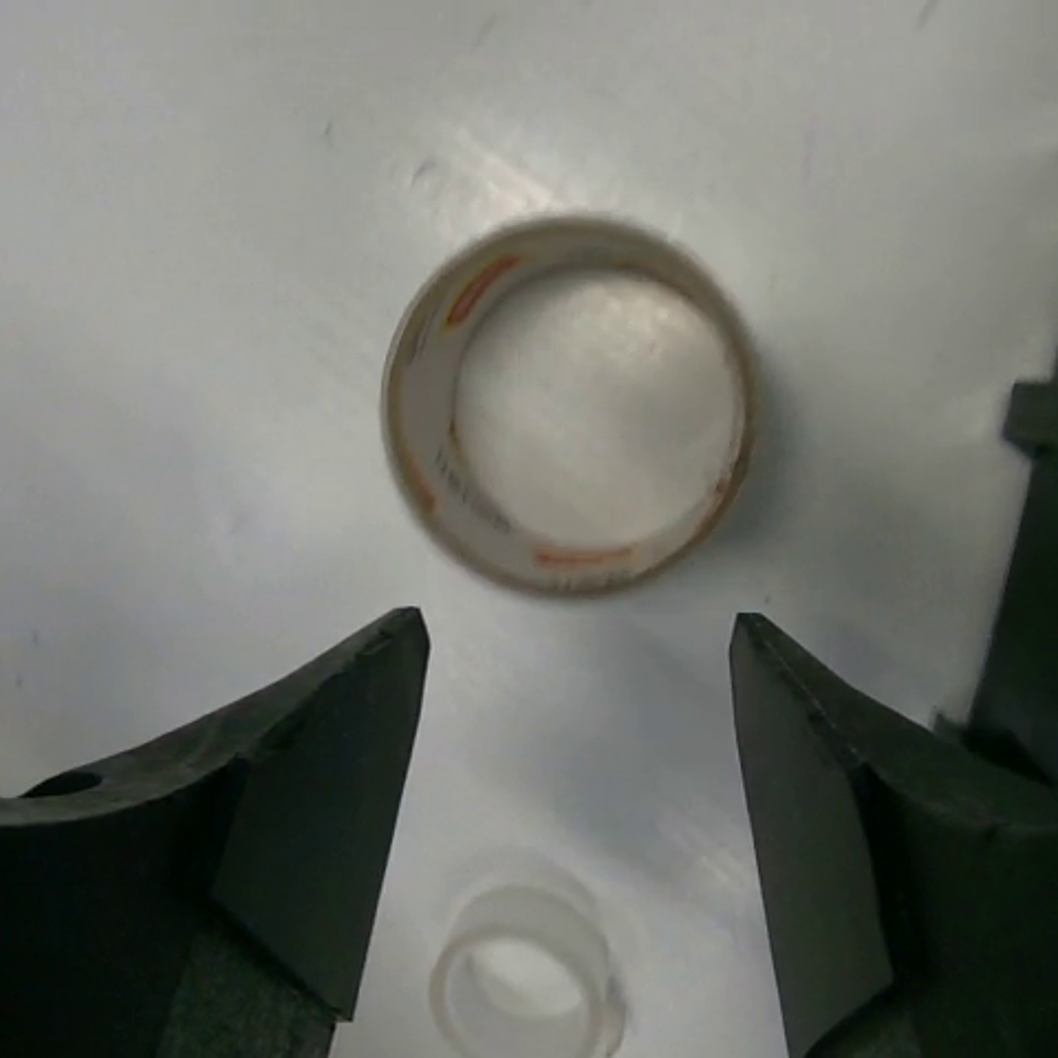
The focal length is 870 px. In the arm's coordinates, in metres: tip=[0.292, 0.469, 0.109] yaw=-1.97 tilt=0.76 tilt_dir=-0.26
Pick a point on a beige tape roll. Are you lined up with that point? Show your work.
Beige tape roll: at (516, 254)
Going straight down, the gripper lands at: (611, 581)
Gap right in the image ≈ -0.021 m
Gap up in the image ≈ 0.074 m
Image right, in the arm's axes = (cos(yaw), sin(yaw)) = (cos(-1.97), sin(-1.97)) = (-0.389, -0.921)
Image up, in the arm's axes = (-sin(yaw), cos(yaw)) = (0.921, -0.389)
Move = gap right · image right + gap up · image up = -0.021 · (-0.389, -0.921) + 0.074 · (0.921, -0.389) = (0.076, -0.009) m
New position = tip + move = (0.292, 0.469) + (0.076, -0.009) = (0.368, 0.460) m
Length of the move = √(0.076² + (-0.009)²) = 0.077 m
Lined up (within 0.02 m)? 0.077 ≥ 0.02, so no
